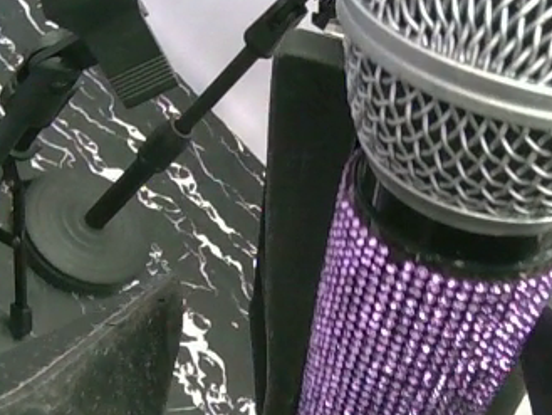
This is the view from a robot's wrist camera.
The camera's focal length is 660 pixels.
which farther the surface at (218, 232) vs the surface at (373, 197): The surface at (218, 232).
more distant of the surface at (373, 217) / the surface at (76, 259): The surface at (76, 259).
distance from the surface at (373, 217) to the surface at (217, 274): 530 millimetres.
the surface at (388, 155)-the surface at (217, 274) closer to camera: The surface at (388, 155).
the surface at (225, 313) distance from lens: 599 millimetres.
